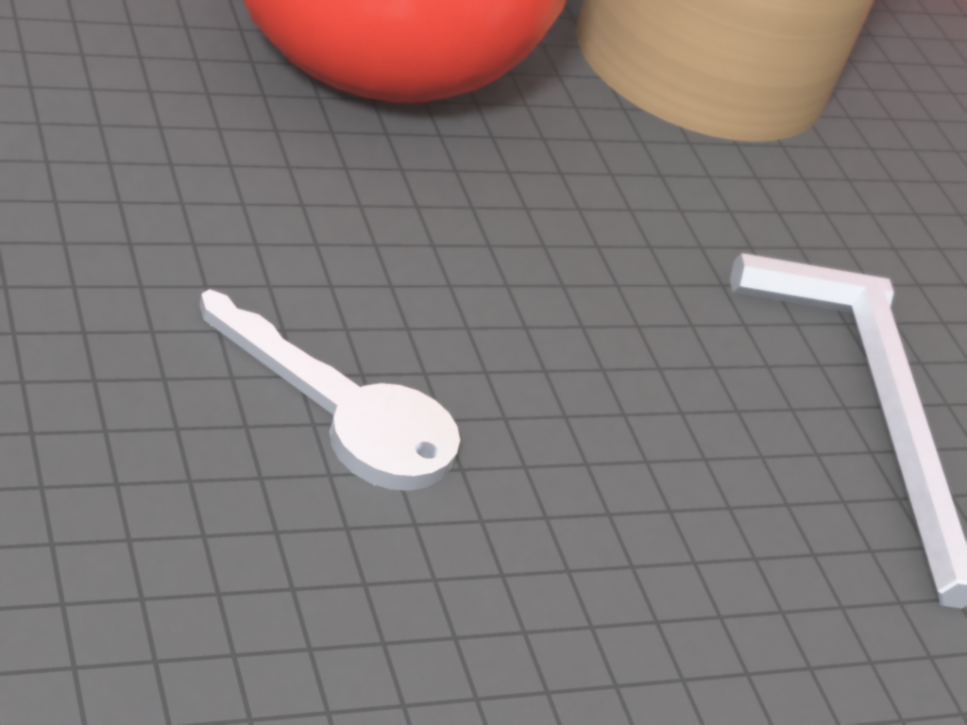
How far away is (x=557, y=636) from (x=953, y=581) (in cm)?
7.1

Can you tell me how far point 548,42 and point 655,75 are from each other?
29 millimetres

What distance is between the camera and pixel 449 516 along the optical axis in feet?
1.01

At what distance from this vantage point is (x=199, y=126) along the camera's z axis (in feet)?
1.21

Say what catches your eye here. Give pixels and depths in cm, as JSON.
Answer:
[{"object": "key", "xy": [364, 415], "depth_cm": 31.4}]

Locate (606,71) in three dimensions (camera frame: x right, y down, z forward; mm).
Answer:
(27, -64, 417)

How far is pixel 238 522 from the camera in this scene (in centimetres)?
29.5

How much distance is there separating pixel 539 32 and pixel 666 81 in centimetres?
4.5

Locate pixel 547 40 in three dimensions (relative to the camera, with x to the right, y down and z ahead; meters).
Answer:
(0.014, -0.072, 0.424)

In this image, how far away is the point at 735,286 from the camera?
372mm

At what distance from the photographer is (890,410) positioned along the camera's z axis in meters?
0.35

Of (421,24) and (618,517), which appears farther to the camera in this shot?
(421,24)

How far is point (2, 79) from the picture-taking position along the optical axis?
36.2 cm

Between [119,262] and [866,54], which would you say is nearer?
[119,262]

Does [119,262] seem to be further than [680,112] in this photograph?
No

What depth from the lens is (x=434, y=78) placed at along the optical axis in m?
0.37

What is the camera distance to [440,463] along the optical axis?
1.020 ft

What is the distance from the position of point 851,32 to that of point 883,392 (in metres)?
0.09
